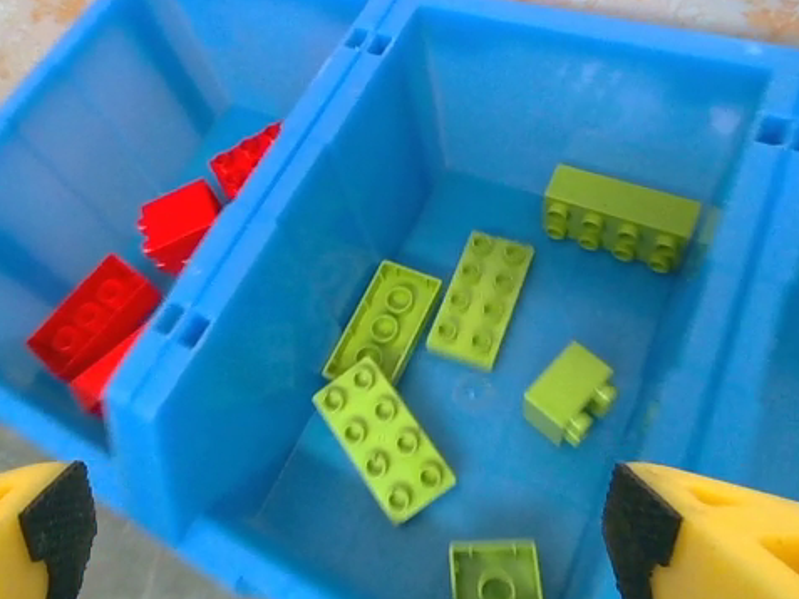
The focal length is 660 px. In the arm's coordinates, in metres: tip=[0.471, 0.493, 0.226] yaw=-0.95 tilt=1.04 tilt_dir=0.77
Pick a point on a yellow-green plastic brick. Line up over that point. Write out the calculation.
Yellow-green plastic brick: pixel (384, 440)
Where the gripper would land: (460, 595)
Error right in the picture ≈ -0.027 m
Error up in the picture ≈ 0.059 m
Picture right, in the arm's axes = (cos(yaw), sin(yaw)) = (cos(-0.95), sin(-0.95)) = (0.582, -0.813)
Picture up, in the arm's axes = (-sin(yaw), cos(yaw)) = (0.813, 0.582)
Move = error right · picture right + error up · picture up = -0.027 · (0.582, -0.813) + 0.059 · (0.813, 0.582) = (0.032, 0.056) m
Goal = tip + move = (0.471, 0.493) + (0.032, 0.056) = (0.503, 0.549) m
Length of the move = √(0.032² + 0.056²) = 0.064 m
Lined up before moving (within 0.02 m)? 0.064 ≥ 0.02, so no
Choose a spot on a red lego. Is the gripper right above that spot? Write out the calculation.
Red lego: pixel (113, 302)
Where the gripper would land: (460, 595)
Error right in the picture ≈ -0.165 m
Error up in the picture ≈ 0.136 m
Picture right, in the arm's axes = (cos(yaw), sin(yaw)) = (cos(-0.95), sin(-0.95)) = (0.582, -0.813)
Picture up, in the arm's axes = (-sin(yaw), cos(yaw)) = (0.813, 0.582)
Move = error right · picture right + error up · picture up = -0.165 · (0.582, -0.813) + 0.136 · (0.813, 0.582) = (0.015, 0.213) m
Goal = tip + move = (0.471, 0.493) + (0.015, 0.213) = (0.486, 0.706) m
Length of the move = √(0.015² + 0.213²) = 0.214 m
Lined up (within 0.02 m)? 0.214 ≥ 0.02, so no
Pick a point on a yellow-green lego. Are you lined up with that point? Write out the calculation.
Yellow-green lego: pixel (634, 220)
Where the gripper would land: (460, 595)
Error right in the picture ≈ 0.090 m
Error up in the picture ≈ 0.143 m
Picture right, in the arm's axes = (cos(yaw), sin(yaw)) = (cos(-0.95), sin(-0.95)) = (0.582, -0.813)
Picture up, in the arm's axes = (-sin(yaw), cos(yaw)) = (0.813, 0.582)
Move = error right · picture right + error up · picture up = 0.090 · (0.582, -0.813) + 0.143 · (0.813, 0.582) = (0.169, 0.010) m
Goal = tip + move = (0.471, 0.493) + (0.169, 0.010) = (0.640, 0.503) m
Length of the move = √(0.169² + 0.010²) = 0.169 m
Lined up (within 0.02 m)? 0.169 ≥ 0.02, so no
